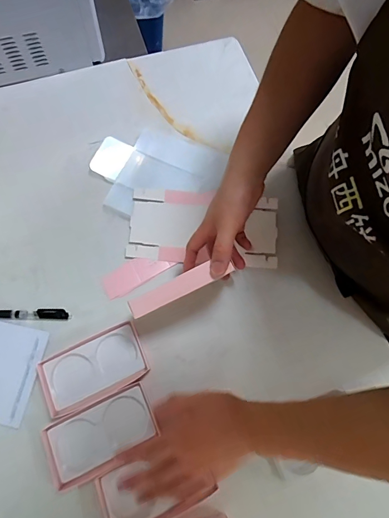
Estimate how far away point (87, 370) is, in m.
0.52
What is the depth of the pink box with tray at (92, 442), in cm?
49.8
